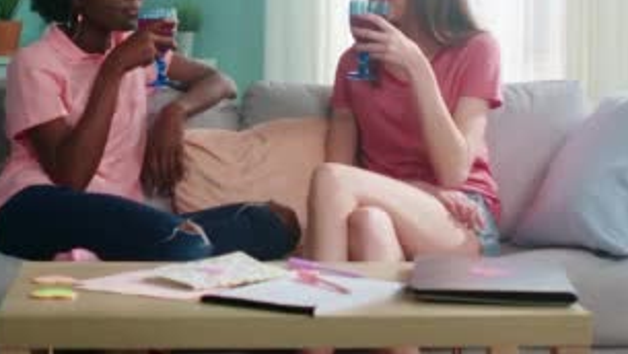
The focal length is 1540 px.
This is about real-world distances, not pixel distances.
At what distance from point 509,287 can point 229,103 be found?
1624 mm

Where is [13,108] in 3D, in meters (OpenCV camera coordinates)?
(-0.67, -0.15, 3.38)

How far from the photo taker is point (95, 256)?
10.5ft

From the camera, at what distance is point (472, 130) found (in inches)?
130

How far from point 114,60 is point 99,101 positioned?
0.10m

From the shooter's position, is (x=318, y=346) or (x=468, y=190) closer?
(x=318, y=346)

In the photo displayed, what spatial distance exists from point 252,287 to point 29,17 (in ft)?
13.8

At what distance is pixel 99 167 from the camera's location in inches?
136

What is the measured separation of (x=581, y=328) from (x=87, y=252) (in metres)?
1.21

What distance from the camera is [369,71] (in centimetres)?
328

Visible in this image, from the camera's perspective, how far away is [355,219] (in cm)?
300

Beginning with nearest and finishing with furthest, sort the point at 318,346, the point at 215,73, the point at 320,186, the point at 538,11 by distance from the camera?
the point at 318,346 → the point at 320,186 → the point at 215,73 → the point at 538,11

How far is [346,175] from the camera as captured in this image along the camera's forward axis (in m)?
3.04

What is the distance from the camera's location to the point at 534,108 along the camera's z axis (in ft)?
12.1

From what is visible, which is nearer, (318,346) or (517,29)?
(318,346)

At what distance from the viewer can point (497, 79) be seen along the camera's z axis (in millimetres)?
3340

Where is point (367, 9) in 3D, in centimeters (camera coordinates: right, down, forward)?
(11, -34, 315)

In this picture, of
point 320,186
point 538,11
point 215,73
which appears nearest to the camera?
point 320,186

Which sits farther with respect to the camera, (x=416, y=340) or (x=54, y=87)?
(x=54, y=87)

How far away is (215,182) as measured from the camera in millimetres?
3588

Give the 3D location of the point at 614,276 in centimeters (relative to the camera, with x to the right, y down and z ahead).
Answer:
(62, 21, 320)

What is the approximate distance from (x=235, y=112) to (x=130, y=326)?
164cm

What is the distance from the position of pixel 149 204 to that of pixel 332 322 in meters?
1.29
